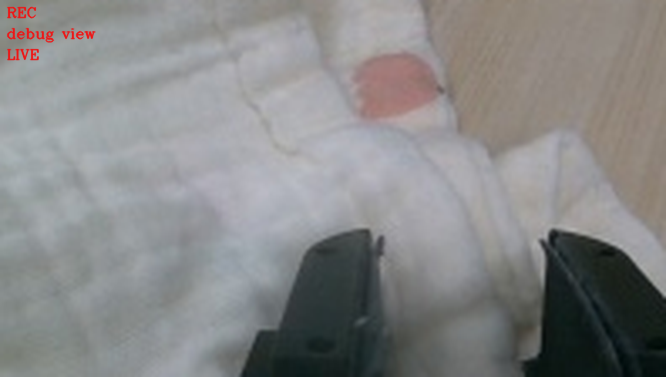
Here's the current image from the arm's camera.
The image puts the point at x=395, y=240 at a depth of nine centimetres.
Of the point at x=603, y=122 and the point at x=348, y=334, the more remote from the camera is the point at x=603, y=122.
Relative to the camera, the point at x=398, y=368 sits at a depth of nine centimetres.
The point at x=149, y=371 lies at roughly nine centimetres from the camera.
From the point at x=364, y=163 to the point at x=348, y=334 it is three centimetres.
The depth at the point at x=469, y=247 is nine centimetres.
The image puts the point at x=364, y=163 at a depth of ten centimetres.
